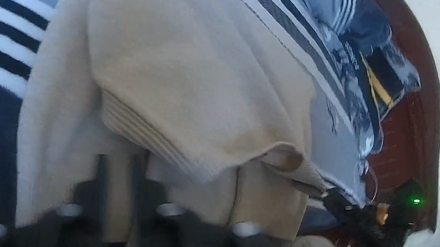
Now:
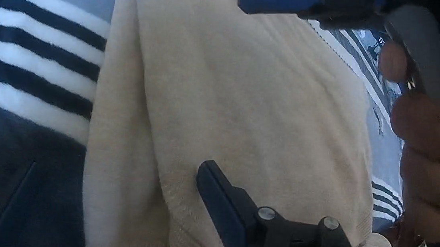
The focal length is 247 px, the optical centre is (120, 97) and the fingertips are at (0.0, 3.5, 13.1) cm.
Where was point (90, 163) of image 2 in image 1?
[25, 113]
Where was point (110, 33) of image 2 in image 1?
[52, 15]
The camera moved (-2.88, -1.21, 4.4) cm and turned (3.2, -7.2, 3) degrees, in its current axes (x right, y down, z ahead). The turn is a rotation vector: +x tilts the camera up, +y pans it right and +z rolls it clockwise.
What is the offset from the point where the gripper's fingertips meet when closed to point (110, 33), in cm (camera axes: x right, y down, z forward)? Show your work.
Match in image 1: (52, 15)
Lens distortion: too large to triangulate
Depth by eye ≈ 15.3 cm
Right of the camera = (x − centre x) × depth ÷ focal length = (110 − 120) × 15.3 ÷ 247 = -0.6 cm
Down from the camera = (y − centre y) × depth ÷ focal length = (33 − 97) × 15.3 ÷ 247 = -4.0 cm
Offset = (right, down, depth) − fingertips = (-0.6, -4.0, 15.3) − (0.0, 3.5, 13.1) = (-0.6, -7.5, 2.2) cm
Would the fingertips close on that exact spot? no
